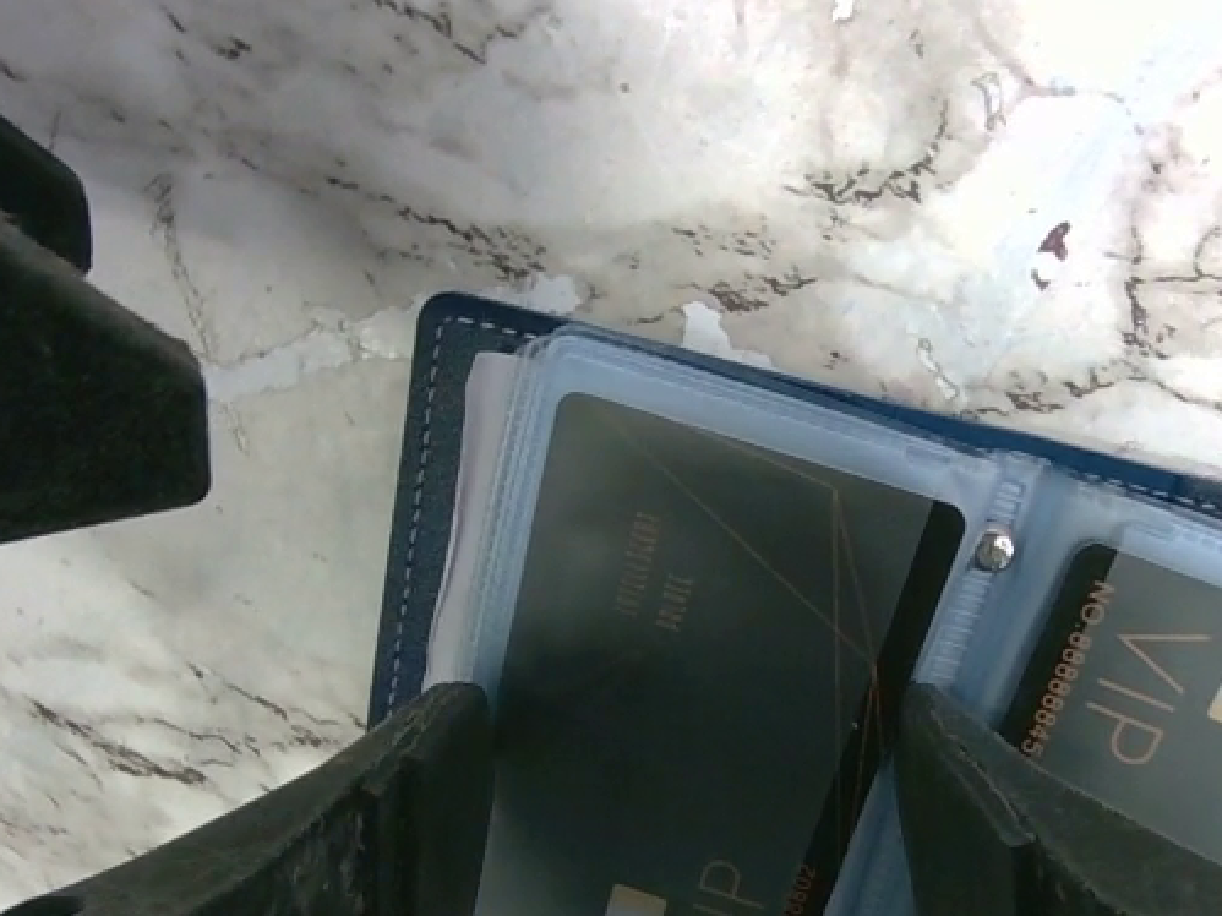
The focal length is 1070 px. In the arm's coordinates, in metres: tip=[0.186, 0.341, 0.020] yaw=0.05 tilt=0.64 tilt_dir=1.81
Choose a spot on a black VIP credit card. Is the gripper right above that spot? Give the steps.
Black VIP credit card: pixel (733, 569)
Going straight down, the gripper lands at: (691, 708)
Error right in the picture ≈ 0.007 m
Error up in the picture ≈ 0.022 m
Picture right, in the arm's axes = (cos(yaw), sin(yaw)) = (cos(0.05), sin(0.05)) = (0.999, 0.050)
Picture up, in the arm's axes = (-sin(yaw), cos(yaw)) = (-0.050, 0.999)
Move = error right · picture right + error up · picture up = 0.007 · (0.999, 0.050) + 0.022 · (-0.050, 0.999) = (0.006, 0.022) m
Target = tip + move = (0.186, 0.341) + (0.006, 0.022) = (0.192, 0.363) m
Length of the move = √(0.006² + 0.022²) = 0.023 m
Lined up (within 0.02 m)? 0.023 ≥ 0.02, so no
